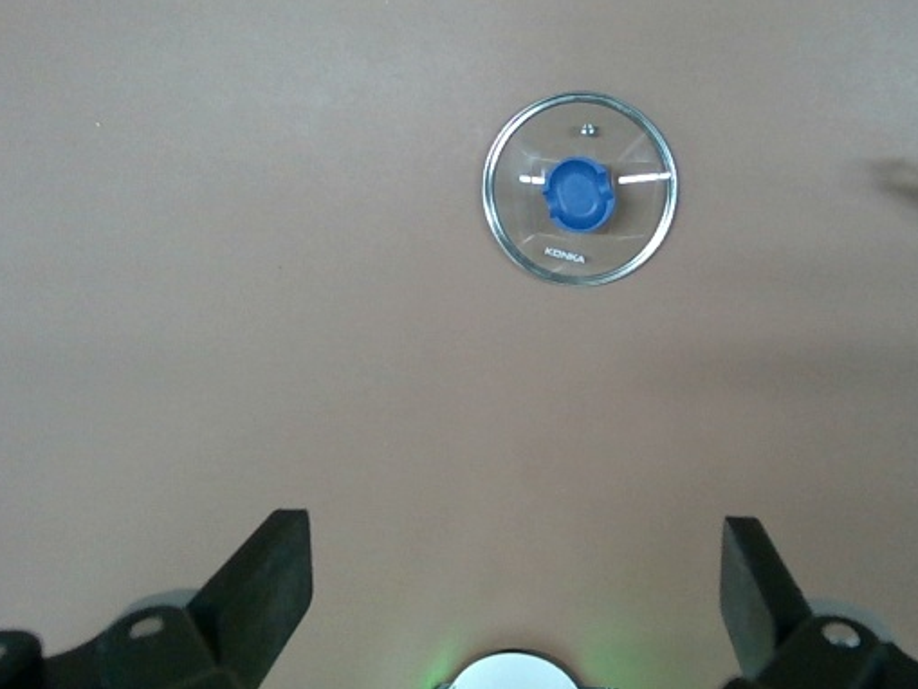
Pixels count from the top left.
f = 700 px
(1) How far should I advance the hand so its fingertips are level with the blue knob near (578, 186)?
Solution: roughly 0.423 m
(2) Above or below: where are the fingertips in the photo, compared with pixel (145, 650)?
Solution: above
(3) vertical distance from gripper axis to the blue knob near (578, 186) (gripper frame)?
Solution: up: 0.113 m
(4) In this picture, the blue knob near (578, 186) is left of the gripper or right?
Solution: right
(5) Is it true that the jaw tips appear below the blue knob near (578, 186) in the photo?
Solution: yes
